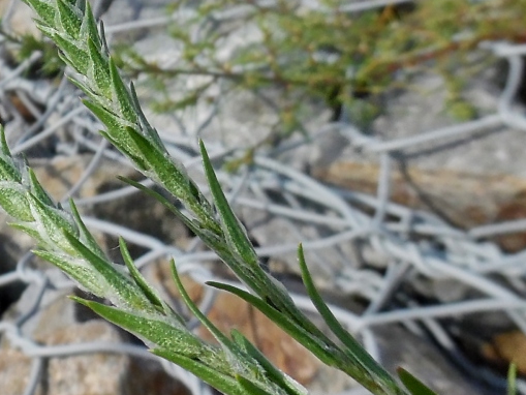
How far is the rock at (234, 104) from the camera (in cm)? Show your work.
Edges: (136, 41), (325, 129)
True size ≈ 9.8 cm
Apparent size = √((325 − 136)² + (129 − 41)²) = 208 px
Focal length ≈ 770 px
Distance = focal length × true size ÷ apparent size = 770 × 9.8 ÷ 208 = 36.3 cm
